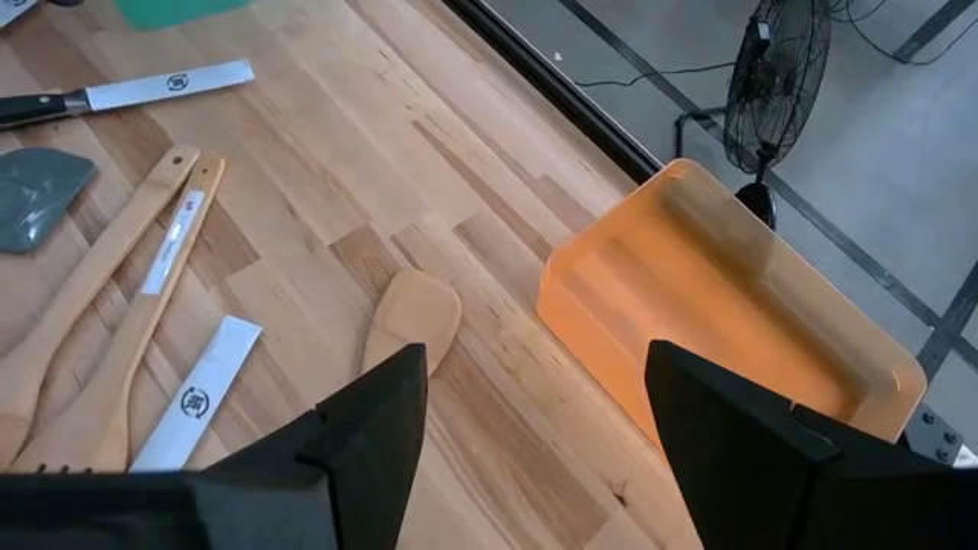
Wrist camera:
**Question:** Which direction, left or right, do you sweep the wooden turner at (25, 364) to get it farther from the gripper, as the camera sees it?
(A) right (B) left
**Answer:** (B) left

**Question:** Imagine arms parked at each side of the frame. Which arm, left or right, would need to stretch more to reach the orange tray at (680, 274)?
(A) right (B) left
**Answer:** (B) left

